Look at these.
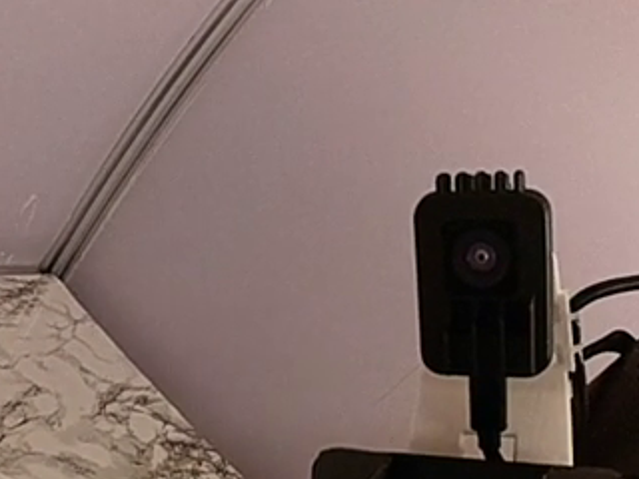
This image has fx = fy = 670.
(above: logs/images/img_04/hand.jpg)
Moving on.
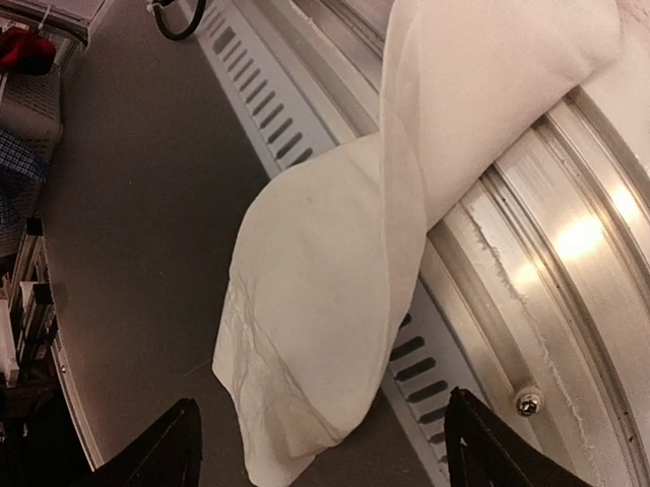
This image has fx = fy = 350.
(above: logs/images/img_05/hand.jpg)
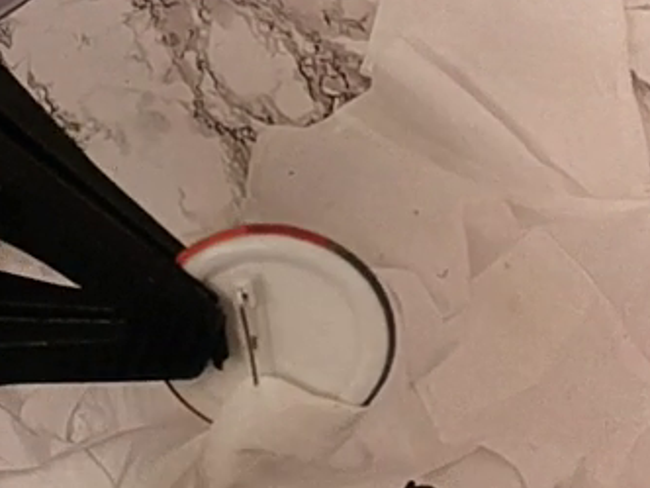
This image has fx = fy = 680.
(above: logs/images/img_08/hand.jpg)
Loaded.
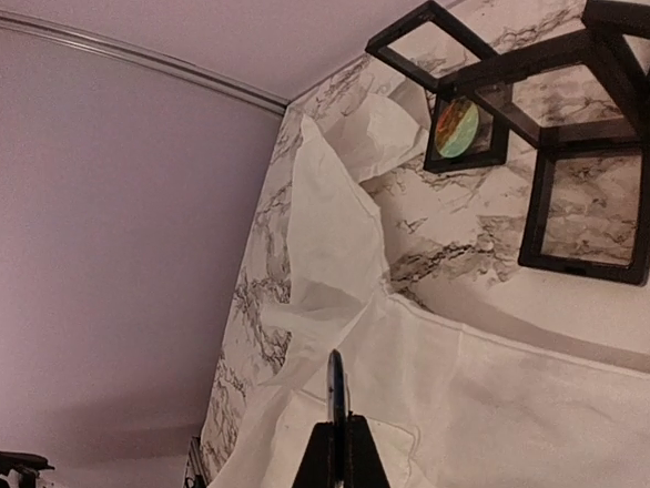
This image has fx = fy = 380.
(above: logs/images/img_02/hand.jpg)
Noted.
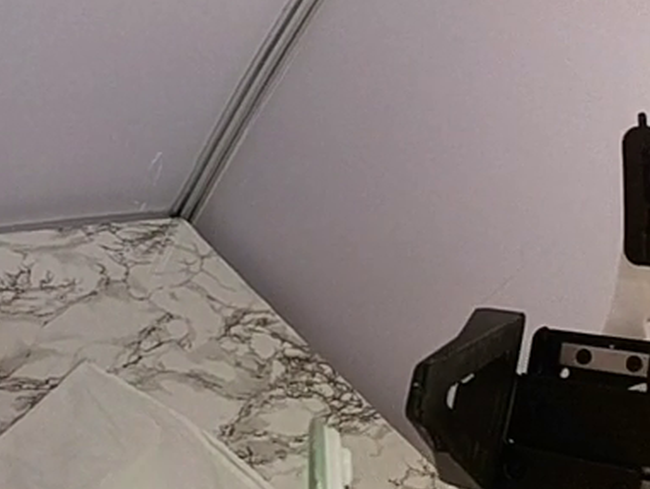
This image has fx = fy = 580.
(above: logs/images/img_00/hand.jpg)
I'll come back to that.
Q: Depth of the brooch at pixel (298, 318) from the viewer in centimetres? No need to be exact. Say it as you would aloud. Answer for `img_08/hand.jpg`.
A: eleven centimetres
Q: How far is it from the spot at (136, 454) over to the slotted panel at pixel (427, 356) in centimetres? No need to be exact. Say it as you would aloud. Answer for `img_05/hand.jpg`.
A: eleven centimetres
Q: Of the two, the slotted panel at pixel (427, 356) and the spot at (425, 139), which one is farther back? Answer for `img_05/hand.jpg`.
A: the slotted panel at pixel (427, 356)
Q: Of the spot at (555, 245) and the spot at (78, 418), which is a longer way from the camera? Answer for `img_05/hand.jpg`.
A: the spot at (78, 418)
